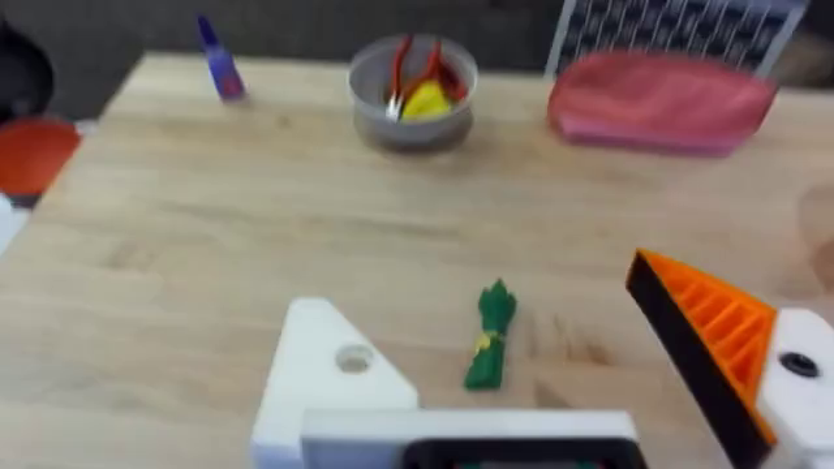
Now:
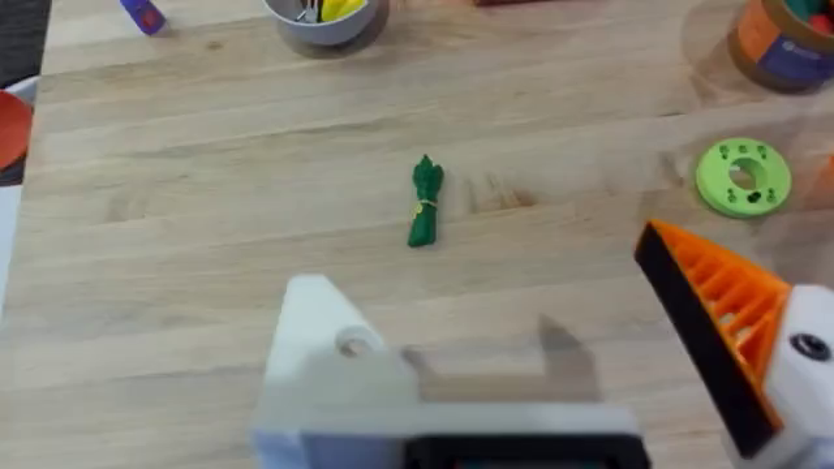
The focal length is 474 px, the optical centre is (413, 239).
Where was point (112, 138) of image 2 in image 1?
[148, 184]
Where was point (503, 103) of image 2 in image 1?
[585, 240]
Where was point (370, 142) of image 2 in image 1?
[426, 249]
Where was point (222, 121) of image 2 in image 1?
[269, 192]
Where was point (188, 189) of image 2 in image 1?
[207, 254]
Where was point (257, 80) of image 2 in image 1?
[319, 160]
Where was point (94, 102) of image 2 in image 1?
[145, 146]
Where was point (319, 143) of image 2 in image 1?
[368, 238]
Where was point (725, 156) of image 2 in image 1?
out of view
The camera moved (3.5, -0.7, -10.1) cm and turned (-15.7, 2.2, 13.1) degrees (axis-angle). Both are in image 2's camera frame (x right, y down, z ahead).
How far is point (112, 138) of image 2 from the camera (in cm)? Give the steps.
Same point in image 1: (148, 184)
Lens distortion: small
Without the rotation = (148, 184) rotated by (15.7, -2.2, -13.1) degrees = (87, 114)
Shift in x = 87 - 112 = -25 px
Pixels from centre = 87 - 413 = -326 px
Depth = (focal length × move right - pixels from centre × move ahead) / shift = (474 × 3.5 - (-326) × (-10.1)) / (-25) = (1659 - 3292.6) / (-25) = -1633.6 / (-25) = 65.3 cm
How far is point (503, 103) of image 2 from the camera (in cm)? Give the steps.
Same point in image 1: (585, 240)
Lens distortion: small
Without the rotation = (585, 240) rotated by (15.7, -2.2, -13.1) degrees = (553, 70)
Shift in x = 553 - 503 = 50 px
Pixels from centre = 553 - 413 = 140 px
Depth = (focal length × move right - pixels from centre × move ahead) / shift = (474 × 3.5 - 140 × (-10.1)) / 50 = (1659 - (-1414)) / 50 = 3073 / 50 = 61.5 cm
